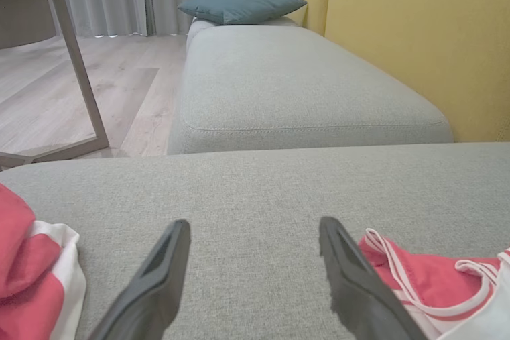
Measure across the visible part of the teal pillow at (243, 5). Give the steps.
Physical size ≈ 63.3 cm
Edge pixels: (179, 5), (304, 5)
Apparent size = 304 − 179 = 125 px
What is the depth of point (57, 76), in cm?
205.8
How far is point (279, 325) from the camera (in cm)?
20.7
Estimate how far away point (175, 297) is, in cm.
8.4
